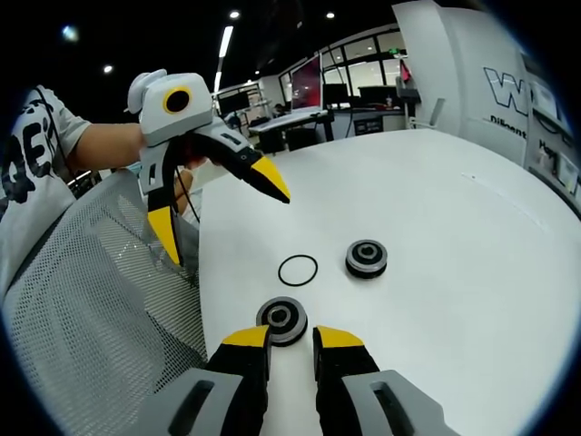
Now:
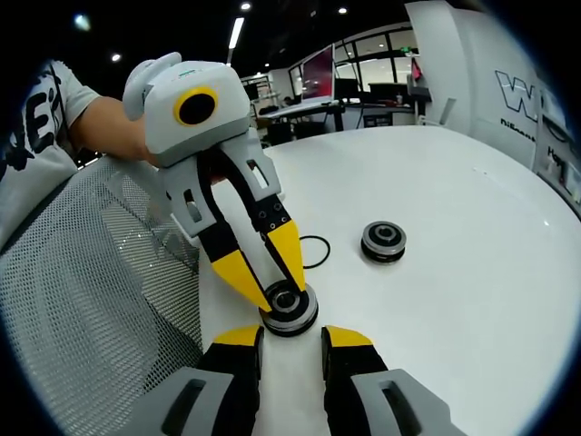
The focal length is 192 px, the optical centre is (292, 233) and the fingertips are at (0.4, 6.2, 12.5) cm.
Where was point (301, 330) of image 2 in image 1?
[292, 341]
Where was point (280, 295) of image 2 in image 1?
[273, 312]
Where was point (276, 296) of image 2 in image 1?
[270, 312]
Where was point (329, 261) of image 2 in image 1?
[317, 278]
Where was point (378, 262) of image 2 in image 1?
[362, 278]
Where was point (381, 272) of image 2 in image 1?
[366, 286]
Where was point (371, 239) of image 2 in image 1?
[355, 258]
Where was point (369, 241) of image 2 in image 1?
[353, 260]
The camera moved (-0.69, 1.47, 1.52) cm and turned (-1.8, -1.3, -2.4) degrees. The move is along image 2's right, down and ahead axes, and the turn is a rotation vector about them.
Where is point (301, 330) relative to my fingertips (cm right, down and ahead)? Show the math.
Match in image 1: (292, 341)
Lens distortion: too large to triangulate
Depth by eye ≈ 12.0 cm
Right of the camera ≈ 0.6 cm
Down from the camera ≈ 6.7 cm
From the fingertips = (right, down, depth) − fingertips = (0.6, 6.7, 12.0) − (0.4, 6.2, 12.5) = (0.2, 0.5, -0.5) cm
Would closing now pinch that exact spot? yes
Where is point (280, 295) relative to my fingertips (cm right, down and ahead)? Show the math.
Match in image 1: (273, 312)
Lens distortion: too large to triangulate
Depth by eye ≈ 13.3 cm
Right of the camera ≈ -0.9 cm
Down from the camera ≈ 4.5 cm
From the fingertips = (right, down, depth) − fingertips = (-0.9, 4.5, 13.3) − (0.4, 6.2, 12.5) = (-1.3, -1.7, 0.8) cm
Would closing now pinch that exact spot? maybe
